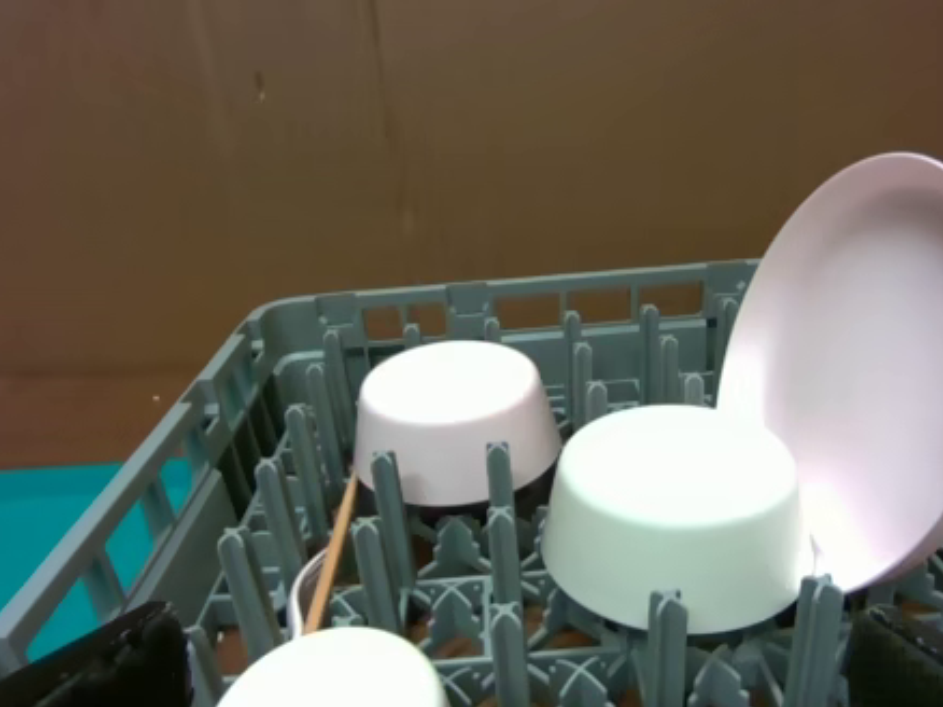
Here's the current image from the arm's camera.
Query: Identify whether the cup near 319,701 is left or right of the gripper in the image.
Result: left
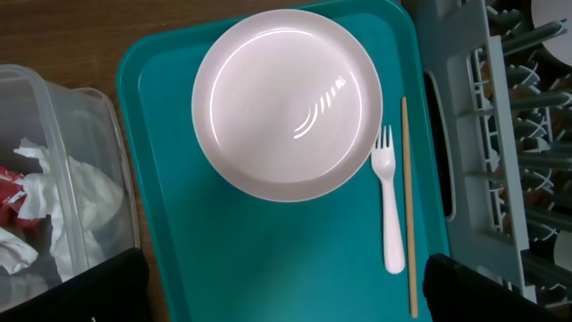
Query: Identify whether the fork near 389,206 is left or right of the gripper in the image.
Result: right
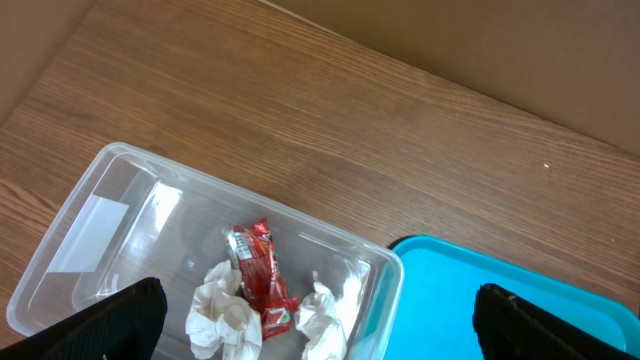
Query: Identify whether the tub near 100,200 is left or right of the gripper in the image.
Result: left
